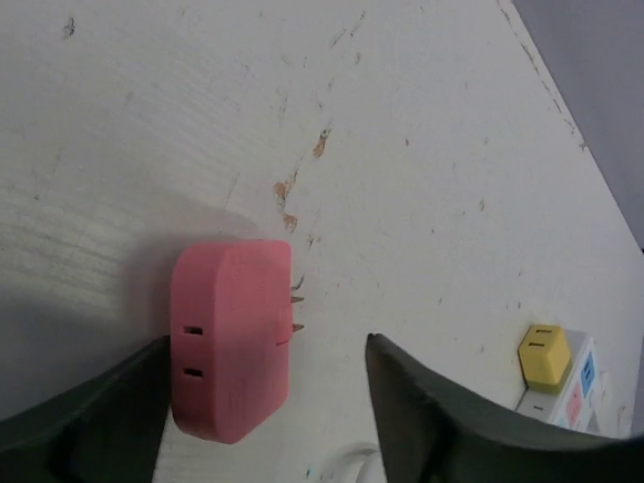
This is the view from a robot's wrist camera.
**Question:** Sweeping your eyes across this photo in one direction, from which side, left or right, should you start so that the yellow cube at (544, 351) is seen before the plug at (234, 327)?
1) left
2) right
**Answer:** 2)

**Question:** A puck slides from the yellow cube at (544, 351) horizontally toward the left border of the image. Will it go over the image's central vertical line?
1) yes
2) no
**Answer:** 1)

